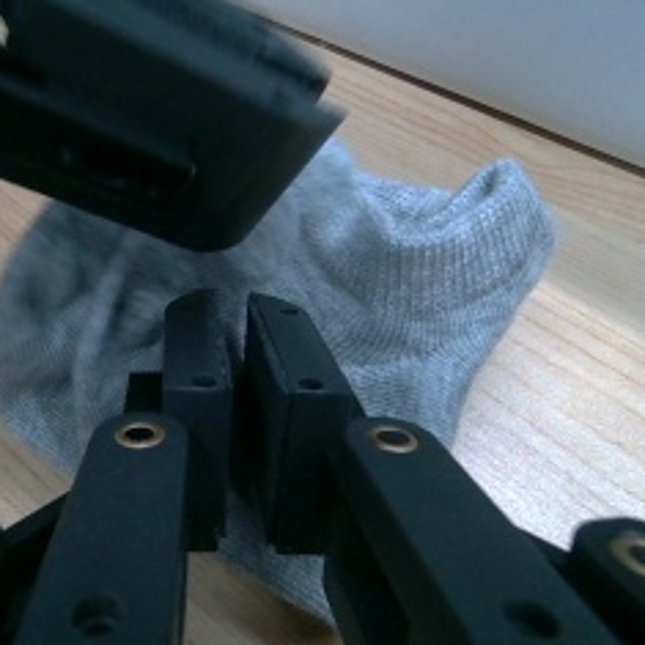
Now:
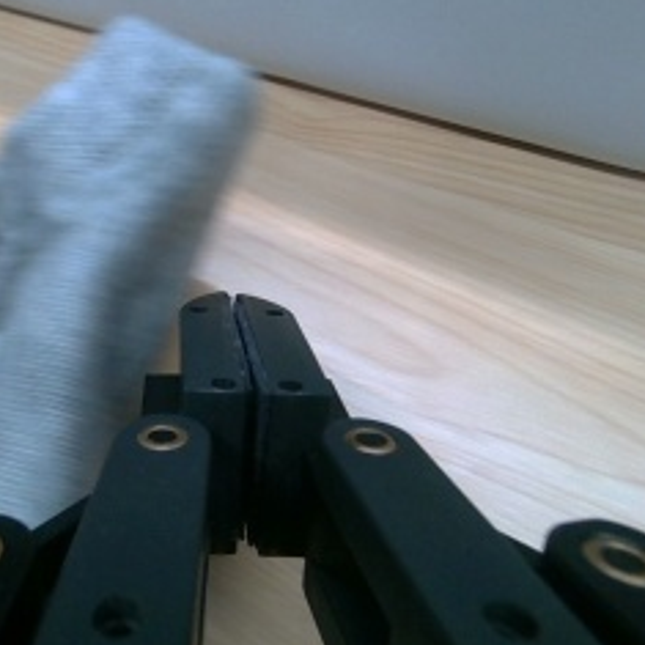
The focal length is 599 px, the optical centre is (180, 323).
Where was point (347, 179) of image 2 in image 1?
[584, 240]
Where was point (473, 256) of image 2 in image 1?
out of view
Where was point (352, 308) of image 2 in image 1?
[606, 392]
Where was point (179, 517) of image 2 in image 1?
on the gripper
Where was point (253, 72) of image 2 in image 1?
[466, 101]
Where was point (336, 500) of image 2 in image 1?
on the gripper
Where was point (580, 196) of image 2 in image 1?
out of view
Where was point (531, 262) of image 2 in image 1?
out of view
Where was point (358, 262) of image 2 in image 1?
[606, 338]
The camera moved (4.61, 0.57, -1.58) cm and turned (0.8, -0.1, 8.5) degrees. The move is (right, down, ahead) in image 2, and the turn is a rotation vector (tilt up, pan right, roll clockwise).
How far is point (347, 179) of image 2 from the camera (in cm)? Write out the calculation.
Same point in image 1: (584, 240)
Lens distortion: small
Without the rotation = (584, 240) rotated by (-0.8, 0.1, -8.5) degrees = (568, 190)
Parallax in x = 568 - 347 = 221 px
Pixels from centre = 568 - 180 = 388 px
Depth = (focal length * move right - pixels from centre * move ahead) / parallax = (599 * 4.61 - 388 * (-1.58)) / 221 = (2761.39 - (-613.04)) / 221 = 3374.43 / 221 = 15.3 cm
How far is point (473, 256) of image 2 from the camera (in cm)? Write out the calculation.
Same point in image 1: out of view, so can't triangulate
Depth ~ 13.3 cm
